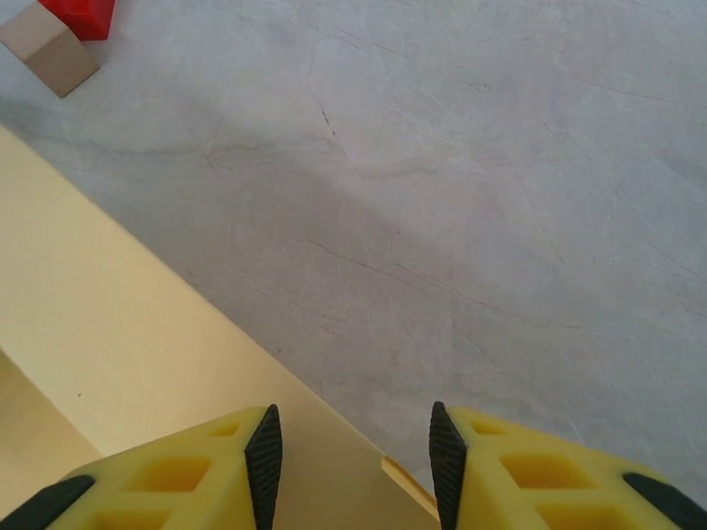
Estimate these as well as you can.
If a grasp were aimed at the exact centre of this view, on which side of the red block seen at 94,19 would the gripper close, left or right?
right

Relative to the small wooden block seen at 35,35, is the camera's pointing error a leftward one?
no

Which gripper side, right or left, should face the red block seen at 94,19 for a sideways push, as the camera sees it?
left

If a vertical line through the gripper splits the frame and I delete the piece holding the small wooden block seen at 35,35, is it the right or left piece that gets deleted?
left

